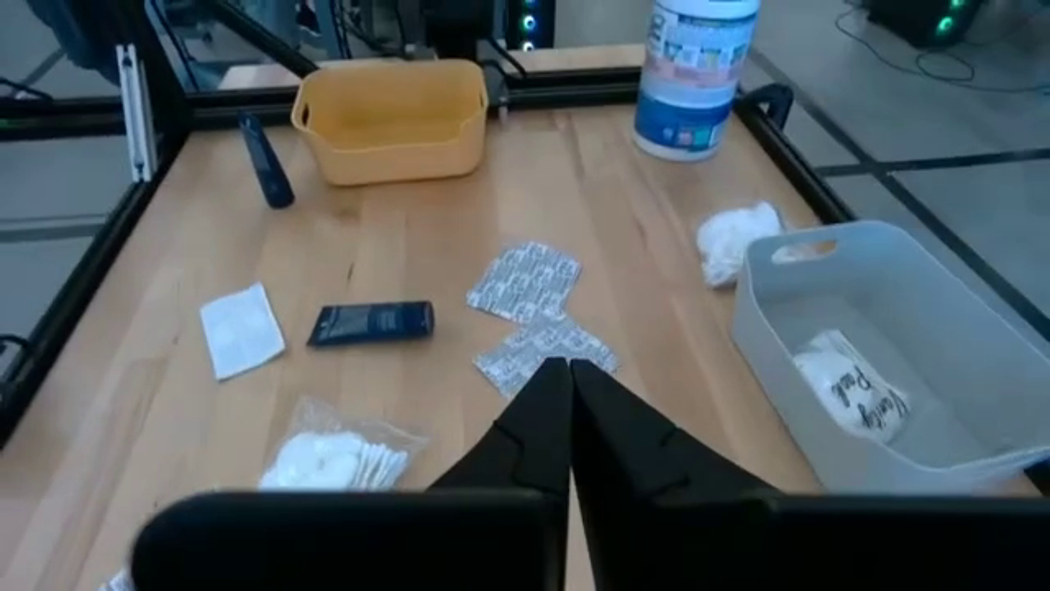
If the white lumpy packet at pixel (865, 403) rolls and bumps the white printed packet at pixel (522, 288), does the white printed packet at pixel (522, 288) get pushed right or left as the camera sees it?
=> left
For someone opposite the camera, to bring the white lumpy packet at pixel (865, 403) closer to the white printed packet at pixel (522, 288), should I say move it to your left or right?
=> right
